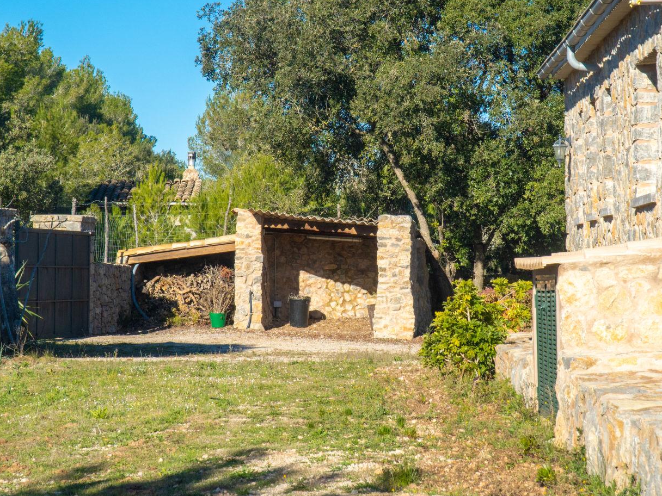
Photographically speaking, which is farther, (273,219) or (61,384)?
(273,219)

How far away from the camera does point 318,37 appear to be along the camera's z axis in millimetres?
19433

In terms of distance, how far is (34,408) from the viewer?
8698 millimetres

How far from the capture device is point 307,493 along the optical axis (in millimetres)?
5645

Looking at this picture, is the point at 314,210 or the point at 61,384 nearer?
the point at 61,384

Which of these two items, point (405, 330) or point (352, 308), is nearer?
point (405, 330)

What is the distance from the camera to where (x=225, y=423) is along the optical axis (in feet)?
26.3

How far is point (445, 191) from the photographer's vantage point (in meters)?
19.9

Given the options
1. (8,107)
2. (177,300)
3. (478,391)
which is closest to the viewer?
(478,391)

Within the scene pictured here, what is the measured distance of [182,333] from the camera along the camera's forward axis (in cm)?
2024

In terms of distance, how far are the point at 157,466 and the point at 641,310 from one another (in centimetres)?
353

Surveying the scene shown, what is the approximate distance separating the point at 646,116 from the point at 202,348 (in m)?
9.59

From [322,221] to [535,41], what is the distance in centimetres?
596

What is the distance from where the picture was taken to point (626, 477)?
4.92 meters

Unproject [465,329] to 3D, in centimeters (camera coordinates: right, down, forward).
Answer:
(153, 92, 1035)

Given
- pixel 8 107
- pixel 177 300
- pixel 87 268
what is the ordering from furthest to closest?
1. pixel 8 107
2. pixel 177 300
3. pixel 87 268

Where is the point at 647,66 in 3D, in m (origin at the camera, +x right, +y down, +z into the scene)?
(3.23, -1.85, 9.14)

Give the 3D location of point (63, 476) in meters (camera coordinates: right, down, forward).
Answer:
(-1.77, 1.51, 6.18)

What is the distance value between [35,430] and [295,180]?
1977cm

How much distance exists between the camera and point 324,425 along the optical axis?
795 cm

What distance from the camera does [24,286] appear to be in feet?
51.1

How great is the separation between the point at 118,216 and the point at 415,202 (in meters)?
7.85

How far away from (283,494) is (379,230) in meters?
13.8
